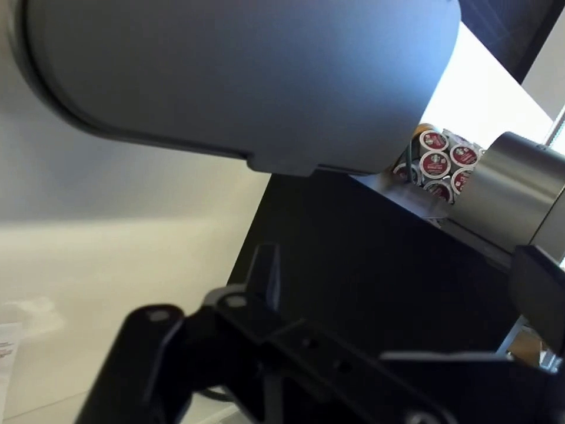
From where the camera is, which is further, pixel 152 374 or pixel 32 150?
pixel 32 150

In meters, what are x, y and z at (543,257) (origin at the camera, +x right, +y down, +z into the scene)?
(0.086, 0.015, 0.137)

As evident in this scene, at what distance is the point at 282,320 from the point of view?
0.347ft

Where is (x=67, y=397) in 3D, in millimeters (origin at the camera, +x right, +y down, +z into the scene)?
(-237, 207, 497)

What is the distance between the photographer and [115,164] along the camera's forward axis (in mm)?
394

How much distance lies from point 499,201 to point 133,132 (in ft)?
1.407

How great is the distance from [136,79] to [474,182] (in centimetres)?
43.6

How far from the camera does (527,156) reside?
1.542 feet

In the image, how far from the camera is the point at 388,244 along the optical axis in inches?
18.09

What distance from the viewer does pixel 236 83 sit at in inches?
6.32

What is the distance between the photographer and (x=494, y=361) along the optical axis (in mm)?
92

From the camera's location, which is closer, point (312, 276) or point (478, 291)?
point (478, 291)

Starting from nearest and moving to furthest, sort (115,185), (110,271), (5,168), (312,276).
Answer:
(5,168) < (115,185) < (110,271) < (312,276)

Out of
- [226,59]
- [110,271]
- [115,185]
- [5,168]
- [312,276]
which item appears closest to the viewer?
[226,59]

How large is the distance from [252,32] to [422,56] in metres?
0.130

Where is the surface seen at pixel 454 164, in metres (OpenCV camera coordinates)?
(0.286, -0.079, 0.700)

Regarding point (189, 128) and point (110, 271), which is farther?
point (110, 271)

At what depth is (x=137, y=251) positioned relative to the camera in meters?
0.460

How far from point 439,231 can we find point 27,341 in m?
0.410

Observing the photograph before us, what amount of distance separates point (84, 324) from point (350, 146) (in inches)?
14.31

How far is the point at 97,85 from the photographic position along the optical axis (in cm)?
12.8

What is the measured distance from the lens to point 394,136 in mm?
265

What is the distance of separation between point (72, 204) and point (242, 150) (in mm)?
263
